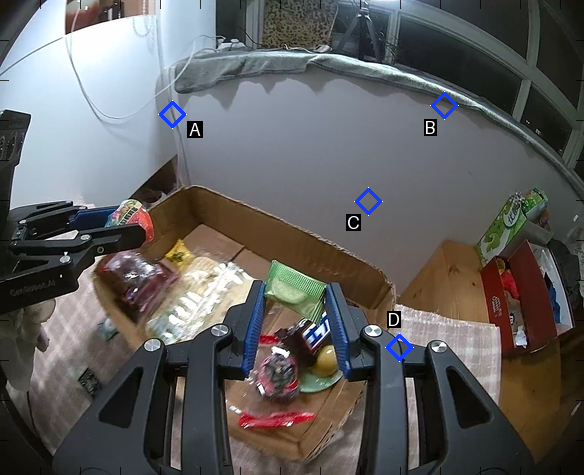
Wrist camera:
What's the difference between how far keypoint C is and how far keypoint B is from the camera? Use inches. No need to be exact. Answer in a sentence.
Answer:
From the camera, keypoint C is more distant than keypoint B by 10 in.
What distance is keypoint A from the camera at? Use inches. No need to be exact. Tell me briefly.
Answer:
The depth at keypoint A is 23 in.
